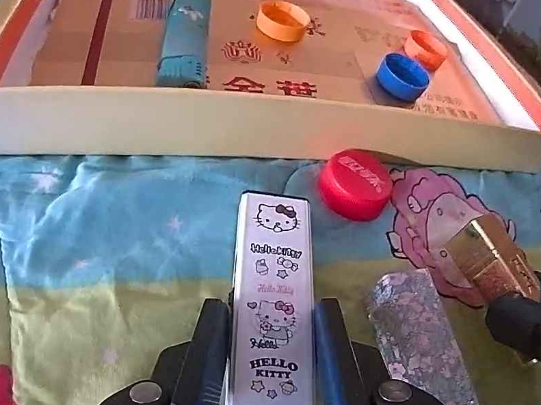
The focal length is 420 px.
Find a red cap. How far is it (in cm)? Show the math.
Position in the image: (355, 186)
Edges: (323, 166), (387, 202)
Apparent size = √((387 − 323)² + (202 − 166)²) = 73 px
Actual size ≈ 2.9 cm
Depth = focal length × actual size / apparent size = 420 × 2.9 / 73 = 16.7 cm
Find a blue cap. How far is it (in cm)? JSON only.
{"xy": [401, 74], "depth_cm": 24.0}
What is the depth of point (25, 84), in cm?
16.5
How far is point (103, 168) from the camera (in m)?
0.151
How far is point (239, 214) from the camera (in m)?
0.142
